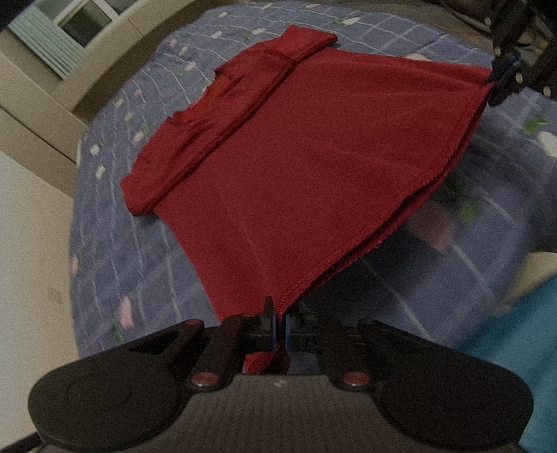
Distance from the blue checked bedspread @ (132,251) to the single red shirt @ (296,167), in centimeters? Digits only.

30.1

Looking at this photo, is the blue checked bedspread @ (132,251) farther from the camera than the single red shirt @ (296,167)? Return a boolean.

True

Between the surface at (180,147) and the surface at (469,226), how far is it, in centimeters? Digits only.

39.1

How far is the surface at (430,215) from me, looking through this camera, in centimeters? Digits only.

20.4

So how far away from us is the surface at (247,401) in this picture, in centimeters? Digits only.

5.3

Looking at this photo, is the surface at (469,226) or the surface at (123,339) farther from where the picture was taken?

surface at (123,339)

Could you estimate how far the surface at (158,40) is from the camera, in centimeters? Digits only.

131.5

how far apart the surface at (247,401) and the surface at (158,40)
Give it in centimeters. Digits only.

218.6

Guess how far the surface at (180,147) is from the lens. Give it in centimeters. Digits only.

36.1

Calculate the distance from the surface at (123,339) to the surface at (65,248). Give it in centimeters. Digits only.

143.7

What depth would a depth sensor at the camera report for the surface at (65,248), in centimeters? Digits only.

120.7

